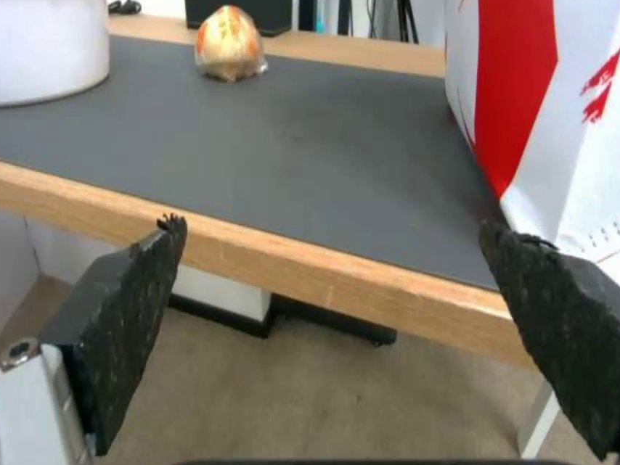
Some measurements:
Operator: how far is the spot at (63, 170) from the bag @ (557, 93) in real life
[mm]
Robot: 346
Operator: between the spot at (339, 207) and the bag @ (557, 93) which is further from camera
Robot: spot at (339, 207)
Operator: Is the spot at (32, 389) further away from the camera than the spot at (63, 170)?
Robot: No
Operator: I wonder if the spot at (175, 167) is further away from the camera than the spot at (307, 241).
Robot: Yes
